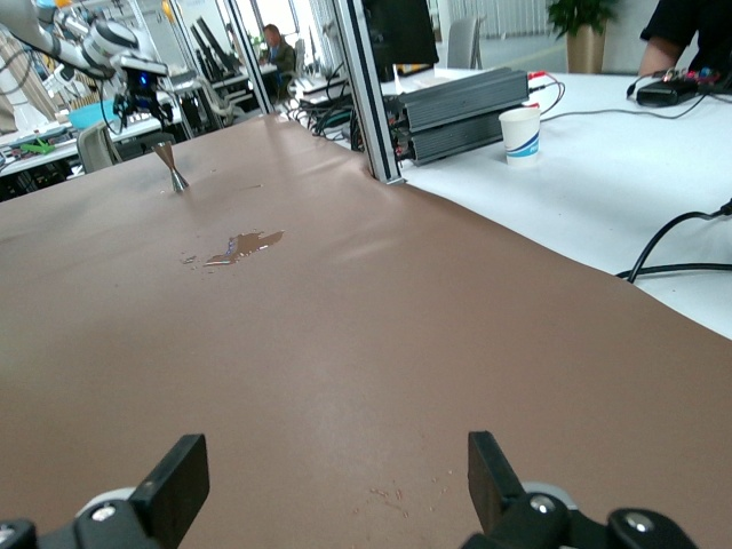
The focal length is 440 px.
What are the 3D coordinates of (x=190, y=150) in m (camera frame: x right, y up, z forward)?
(-0.631, 0.446, 1.559)

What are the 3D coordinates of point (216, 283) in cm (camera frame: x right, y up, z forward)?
(-22.3, -1.0, 64.8)

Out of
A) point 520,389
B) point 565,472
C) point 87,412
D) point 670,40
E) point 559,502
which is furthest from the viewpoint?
point 670,40

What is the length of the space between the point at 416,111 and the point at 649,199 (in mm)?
441

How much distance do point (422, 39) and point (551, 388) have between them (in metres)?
0.960

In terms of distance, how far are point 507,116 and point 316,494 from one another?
676 mm

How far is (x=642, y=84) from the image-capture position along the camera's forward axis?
95.7 cm

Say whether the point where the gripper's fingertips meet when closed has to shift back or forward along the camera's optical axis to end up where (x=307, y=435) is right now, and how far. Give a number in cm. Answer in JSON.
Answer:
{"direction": "forward", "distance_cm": 21.1}

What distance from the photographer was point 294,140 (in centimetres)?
129.7

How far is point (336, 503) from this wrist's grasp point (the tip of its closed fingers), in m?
0.184

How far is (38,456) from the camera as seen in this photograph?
42.7cm

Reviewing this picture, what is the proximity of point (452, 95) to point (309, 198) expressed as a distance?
0.337 metres

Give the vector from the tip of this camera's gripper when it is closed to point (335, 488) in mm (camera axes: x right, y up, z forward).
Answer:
(-14, -98, 162)

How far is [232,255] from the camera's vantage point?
2.351 ft

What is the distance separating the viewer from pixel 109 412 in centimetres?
45.9

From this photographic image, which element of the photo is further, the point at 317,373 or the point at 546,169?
the point at 546,169

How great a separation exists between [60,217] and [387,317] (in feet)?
3.728

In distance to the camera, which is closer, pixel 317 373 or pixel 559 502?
pixel 559 502

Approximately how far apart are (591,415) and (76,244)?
105.0 cm

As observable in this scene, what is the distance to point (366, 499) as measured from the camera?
31.3 cm

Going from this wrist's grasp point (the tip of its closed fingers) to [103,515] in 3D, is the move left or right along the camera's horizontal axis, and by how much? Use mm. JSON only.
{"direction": "left", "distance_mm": 50}

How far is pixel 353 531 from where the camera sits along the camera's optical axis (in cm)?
29.6

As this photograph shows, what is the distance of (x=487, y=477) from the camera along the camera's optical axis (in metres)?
0.123

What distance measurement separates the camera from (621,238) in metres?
0.521

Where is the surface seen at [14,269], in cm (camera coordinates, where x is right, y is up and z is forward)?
(-74.7, 1.5, 92.4)

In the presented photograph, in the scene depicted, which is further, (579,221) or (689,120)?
(689,120)

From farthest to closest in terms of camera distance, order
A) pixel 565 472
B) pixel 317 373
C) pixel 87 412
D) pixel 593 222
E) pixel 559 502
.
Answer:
1. pixel 593 222
2. pixel 87 412
3. pixel 317 373
4. pixel 565 472
5. pixel 559 502
